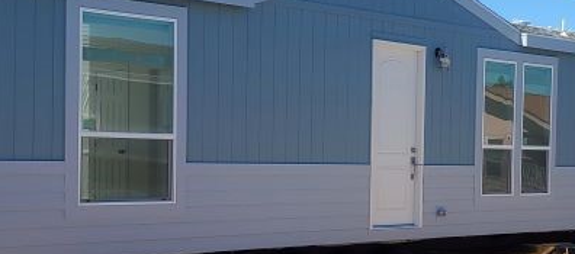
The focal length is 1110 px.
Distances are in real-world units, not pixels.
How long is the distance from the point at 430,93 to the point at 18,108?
5661 mm

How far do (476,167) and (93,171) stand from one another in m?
5.73

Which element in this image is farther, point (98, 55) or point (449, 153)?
point (449, 153)

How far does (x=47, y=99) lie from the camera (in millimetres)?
10118

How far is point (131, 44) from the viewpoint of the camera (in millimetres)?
10793

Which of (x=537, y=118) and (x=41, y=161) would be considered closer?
(x=41, y=161)

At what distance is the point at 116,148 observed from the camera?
10690 millimetres

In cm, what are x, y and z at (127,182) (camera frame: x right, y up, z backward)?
(-154, -53, -1075)

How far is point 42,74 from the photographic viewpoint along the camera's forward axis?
10.1 m

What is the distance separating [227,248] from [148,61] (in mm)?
2118

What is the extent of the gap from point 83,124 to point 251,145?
207 centimetres

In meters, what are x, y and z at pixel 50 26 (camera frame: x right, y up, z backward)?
(-2.15, 0.91, -10.14)

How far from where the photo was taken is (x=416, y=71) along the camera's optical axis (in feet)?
45.1

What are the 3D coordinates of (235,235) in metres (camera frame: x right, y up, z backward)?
(-0.54, -1.13, -11.58)

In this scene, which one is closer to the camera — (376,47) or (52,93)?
(52,93)

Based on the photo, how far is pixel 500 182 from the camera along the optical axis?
48.3ft

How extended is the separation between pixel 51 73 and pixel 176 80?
137cm

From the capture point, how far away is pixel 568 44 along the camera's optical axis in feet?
50.9

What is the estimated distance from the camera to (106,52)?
10.6m

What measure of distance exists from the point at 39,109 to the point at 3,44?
675mm

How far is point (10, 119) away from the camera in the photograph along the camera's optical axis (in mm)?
9852
